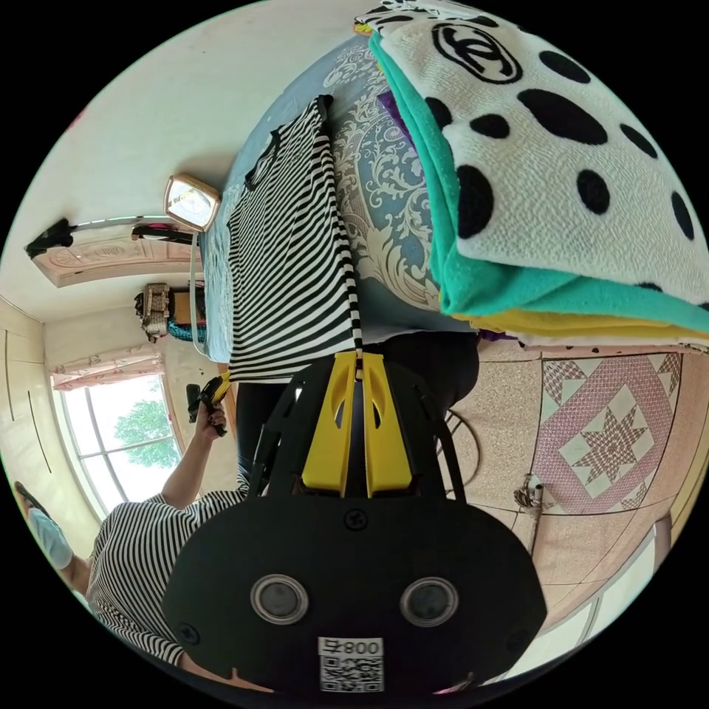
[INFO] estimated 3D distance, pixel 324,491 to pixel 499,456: 81.6 centimeters
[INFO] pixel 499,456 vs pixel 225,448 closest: pixel 499,456
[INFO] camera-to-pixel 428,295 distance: 18.3 centimeters
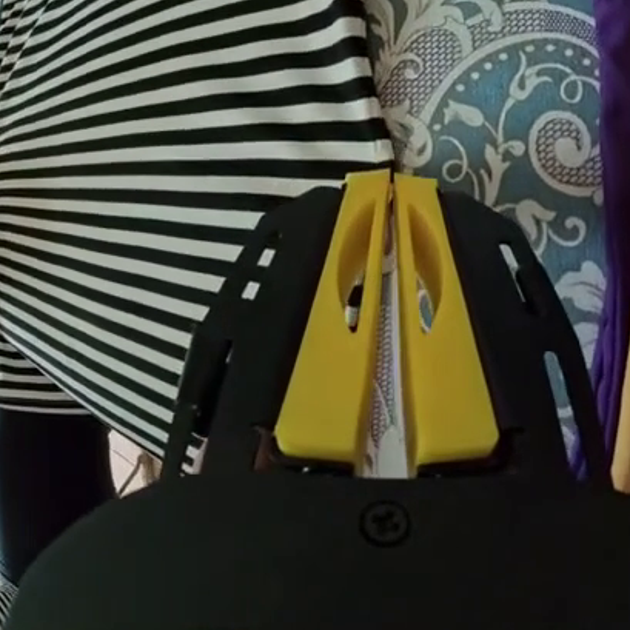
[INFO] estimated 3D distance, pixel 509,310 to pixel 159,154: 24.5 centimeters
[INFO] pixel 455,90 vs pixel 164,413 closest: pixel 455,90
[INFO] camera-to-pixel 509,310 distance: 7.7 centimeters
